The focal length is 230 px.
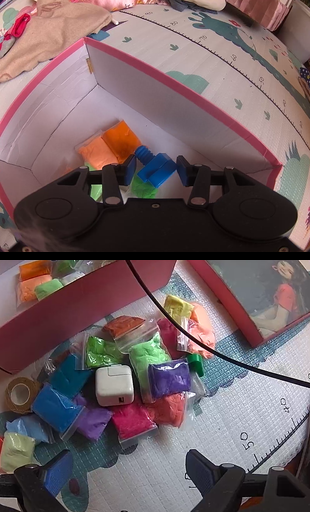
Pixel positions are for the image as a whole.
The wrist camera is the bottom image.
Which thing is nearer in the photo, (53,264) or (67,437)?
(67,437)

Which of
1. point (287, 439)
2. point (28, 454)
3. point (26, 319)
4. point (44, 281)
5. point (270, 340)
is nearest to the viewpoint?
point (26, 319)

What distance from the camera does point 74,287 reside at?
21.1cm

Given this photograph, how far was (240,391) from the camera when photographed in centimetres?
33.0

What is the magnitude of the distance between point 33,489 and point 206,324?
0.309 metres

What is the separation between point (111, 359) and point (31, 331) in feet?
0.340

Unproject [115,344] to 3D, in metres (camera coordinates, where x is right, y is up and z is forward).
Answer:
(-0.048, 0.052, 0.282)

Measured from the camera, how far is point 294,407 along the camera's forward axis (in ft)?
1.127

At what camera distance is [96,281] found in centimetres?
22.9

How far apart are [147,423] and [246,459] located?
16.1 centimetres

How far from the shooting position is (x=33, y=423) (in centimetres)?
25.5

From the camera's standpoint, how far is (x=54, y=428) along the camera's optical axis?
0.825 ft

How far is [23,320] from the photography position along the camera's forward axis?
200 mm

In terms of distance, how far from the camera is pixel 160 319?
0.969ft

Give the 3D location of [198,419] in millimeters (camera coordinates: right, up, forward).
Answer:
(59, -46, 308)

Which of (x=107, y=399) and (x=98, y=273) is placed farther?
(x=107, y=399)

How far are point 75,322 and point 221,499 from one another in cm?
26.9
